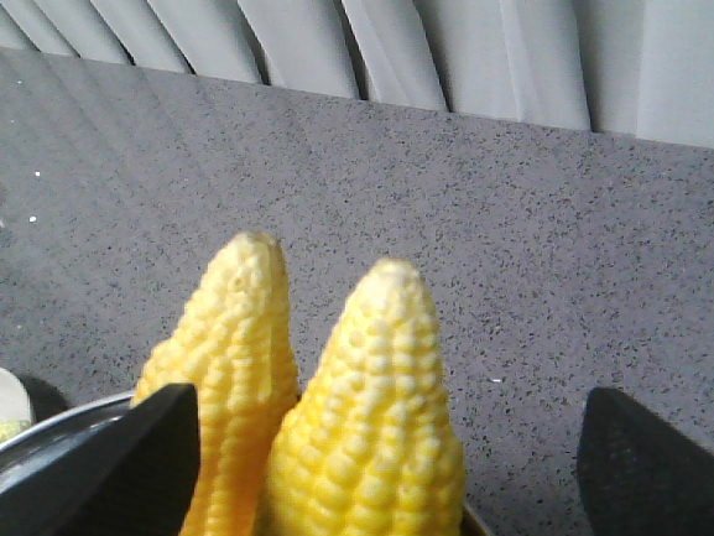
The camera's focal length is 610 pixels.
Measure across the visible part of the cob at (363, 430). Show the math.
True span ≈ 3.4 cm
Edges: (283, 423), (456, 439)
Span in the image = √((456 - 283)² + (439 - 423)²) = 174 px
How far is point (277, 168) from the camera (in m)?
0.50
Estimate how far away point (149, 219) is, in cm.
50.6
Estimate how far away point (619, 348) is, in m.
0.30
